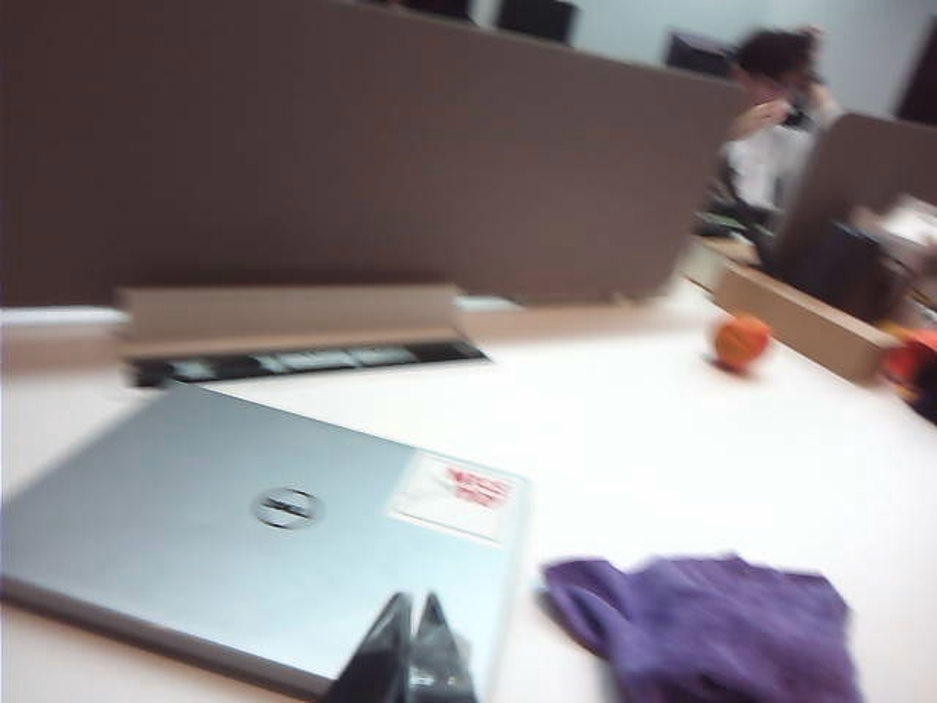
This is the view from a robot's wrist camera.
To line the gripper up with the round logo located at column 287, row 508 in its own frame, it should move 5.1 in left and 9.5 in down.
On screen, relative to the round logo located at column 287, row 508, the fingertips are lower.
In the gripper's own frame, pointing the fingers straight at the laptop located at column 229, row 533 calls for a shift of 6.2 in left and 9.2 in down.
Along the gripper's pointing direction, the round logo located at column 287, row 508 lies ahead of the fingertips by 11.4 in.
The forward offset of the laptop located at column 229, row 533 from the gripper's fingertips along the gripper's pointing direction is 10.1 in.
